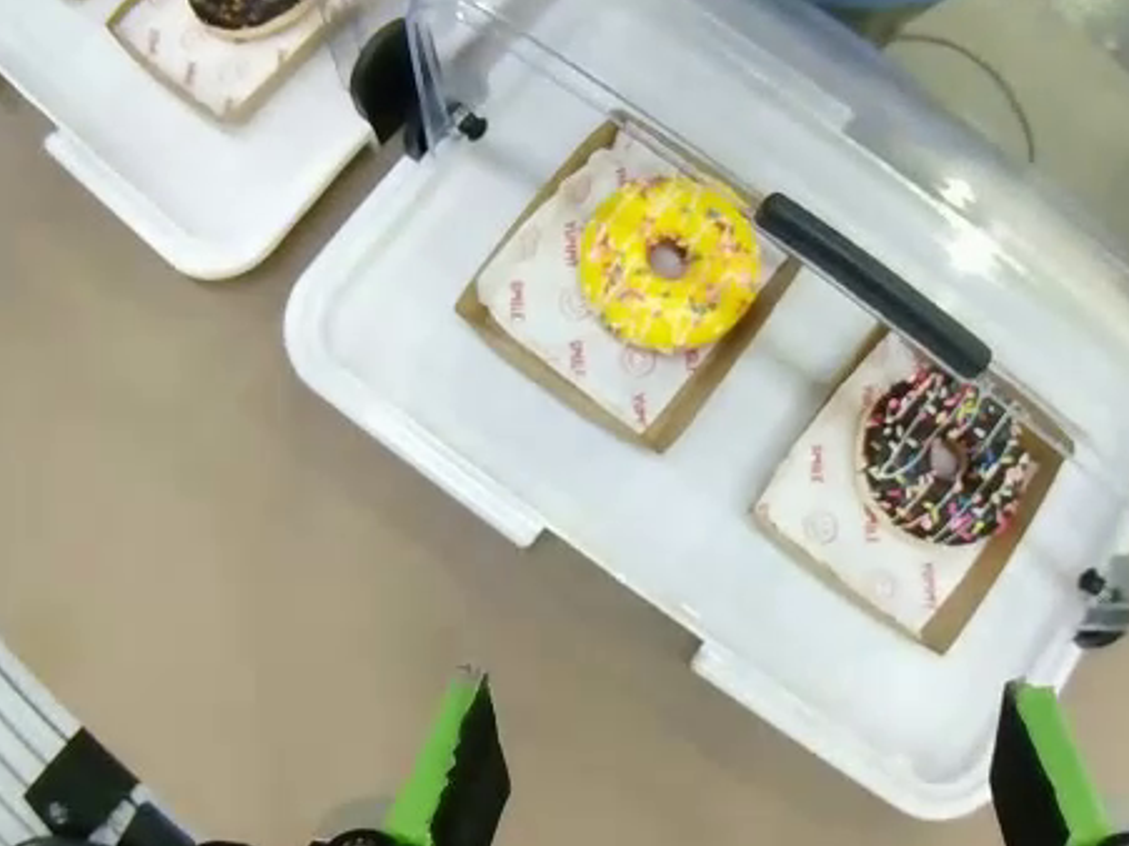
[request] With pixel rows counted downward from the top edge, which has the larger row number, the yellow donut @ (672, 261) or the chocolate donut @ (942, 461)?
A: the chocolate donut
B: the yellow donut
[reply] A: the chocolate donut
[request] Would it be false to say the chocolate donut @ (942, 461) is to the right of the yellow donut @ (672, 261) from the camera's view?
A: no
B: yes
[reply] A: no
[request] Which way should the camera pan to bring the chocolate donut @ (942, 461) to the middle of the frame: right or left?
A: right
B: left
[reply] A: right
